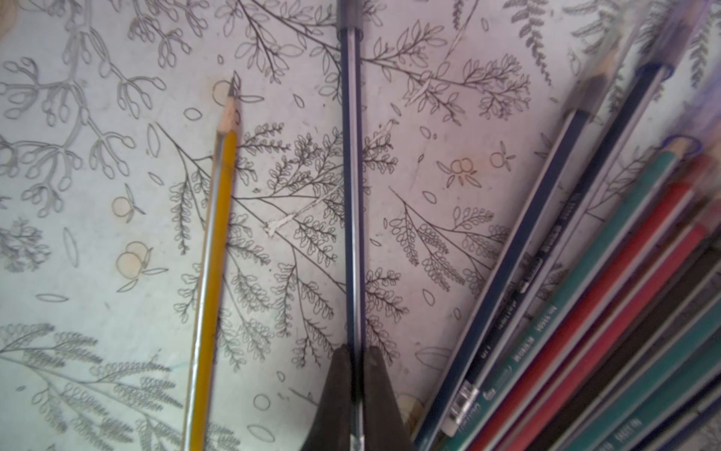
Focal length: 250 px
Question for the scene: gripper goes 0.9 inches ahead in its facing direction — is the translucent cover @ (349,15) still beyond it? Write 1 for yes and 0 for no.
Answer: 1
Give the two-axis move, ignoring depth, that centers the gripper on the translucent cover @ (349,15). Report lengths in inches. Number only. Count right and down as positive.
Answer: -0.1, -4.3
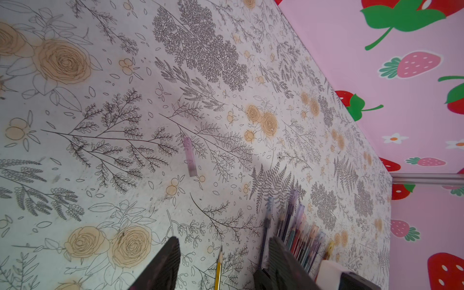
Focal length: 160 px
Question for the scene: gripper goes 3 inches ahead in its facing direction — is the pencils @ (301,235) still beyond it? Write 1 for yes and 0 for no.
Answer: 1
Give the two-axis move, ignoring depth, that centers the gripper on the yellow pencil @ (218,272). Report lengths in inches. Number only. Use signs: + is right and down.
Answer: -0.4, 5.8
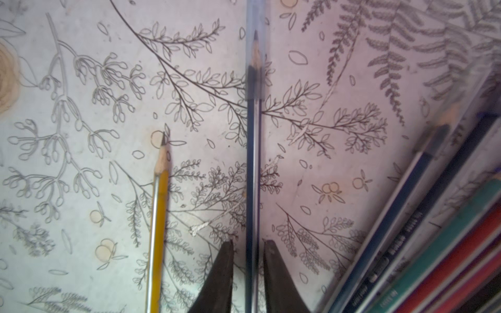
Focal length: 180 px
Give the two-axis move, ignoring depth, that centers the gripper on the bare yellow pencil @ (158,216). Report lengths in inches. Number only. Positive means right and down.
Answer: -1.9, -0.7
